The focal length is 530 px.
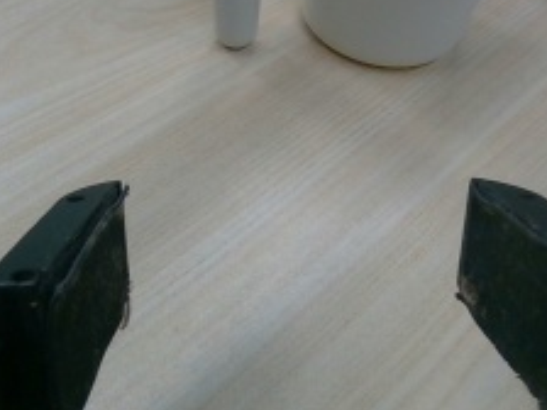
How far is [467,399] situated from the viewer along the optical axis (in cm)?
14.4

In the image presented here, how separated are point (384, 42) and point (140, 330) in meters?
0.14

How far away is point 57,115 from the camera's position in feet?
0.61

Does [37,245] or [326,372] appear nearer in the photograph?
[37,245]

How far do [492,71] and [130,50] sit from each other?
149 mm

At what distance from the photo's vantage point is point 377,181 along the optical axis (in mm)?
182

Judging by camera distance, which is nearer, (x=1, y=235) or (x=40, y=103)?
(x=1, y=235)

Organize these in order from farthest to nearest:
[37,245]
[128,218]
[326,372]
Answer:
[128,218], [326,372], [37,245]

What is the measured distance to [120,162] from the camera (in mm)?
176

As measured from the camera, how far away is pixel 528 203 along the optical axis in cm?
8.9

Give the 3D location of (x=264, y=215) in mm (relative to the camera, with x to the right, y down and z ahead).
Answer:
(-3, 3, 169)

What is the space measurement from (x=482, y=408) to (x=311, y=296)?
53 millimetres

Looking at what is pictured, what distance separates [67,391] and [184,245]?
9.2 cm

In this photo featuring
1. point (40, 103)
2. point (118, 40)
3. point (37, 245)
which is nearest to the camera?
point (37, 245)

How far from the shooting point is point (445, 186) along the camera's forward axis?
183 millimetres

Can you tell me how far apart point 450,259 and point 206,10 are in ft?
0.48

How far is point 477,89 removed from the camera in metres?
0.21

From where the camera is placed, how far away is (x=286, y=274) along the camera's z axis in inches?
6.25

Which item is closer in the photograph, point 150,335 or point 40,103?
point 150,335

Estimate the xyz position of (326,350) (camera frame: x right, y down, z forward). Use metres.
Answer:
(0.014, 0.039, 0.147)

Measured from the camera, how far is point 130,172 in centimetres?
17.5

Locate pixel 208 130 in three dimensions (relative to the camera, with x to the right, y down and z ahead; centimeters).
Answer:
(-2.3, -2.7, 18.8)
